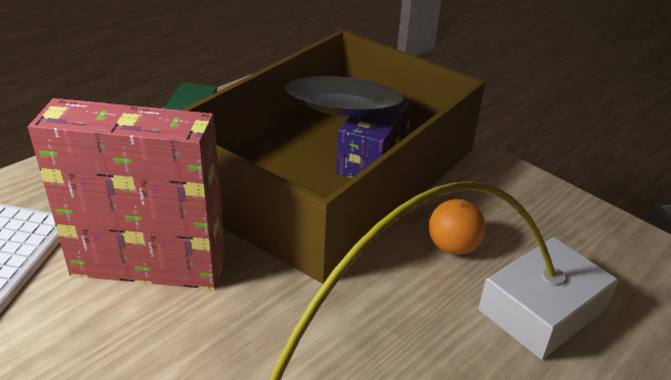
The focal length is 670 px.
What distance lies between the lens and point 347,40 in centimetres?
109.1

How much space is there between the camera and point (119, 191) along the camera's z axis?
28.00 inches

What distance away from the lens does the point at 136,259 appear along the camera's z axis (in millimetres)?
768

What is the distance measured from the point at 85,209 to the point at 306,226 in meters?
0.24

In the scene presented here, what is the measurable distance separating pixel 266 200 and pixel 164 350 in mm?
201

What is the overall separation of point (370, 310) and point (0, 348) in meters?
0.39

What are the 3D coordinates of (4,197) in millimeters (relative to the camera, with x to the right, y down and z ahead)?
(-432, 10, 908)

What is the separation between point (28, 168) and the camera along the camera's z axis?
96.1 cm

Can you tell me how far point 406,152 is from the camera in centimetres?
84.5

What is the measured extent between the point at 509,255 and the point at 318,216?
0.27 metres

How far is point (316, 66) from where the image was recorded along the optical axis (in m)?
1.06

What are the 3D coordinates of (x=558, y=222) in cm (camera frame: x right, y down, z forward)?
(30.7, 4.5, 91.2)

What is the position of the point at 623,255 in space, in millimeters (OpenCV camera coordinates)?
(377, 86, 862)

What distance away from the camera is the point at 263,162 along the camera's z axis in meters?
0.99

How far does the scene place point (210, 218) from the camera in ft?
2.42

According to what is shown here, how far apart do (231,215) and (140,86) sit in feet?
6.99

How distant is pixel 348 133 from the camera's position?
0.93m

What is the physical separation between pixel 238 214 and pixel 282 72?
0.26 meters
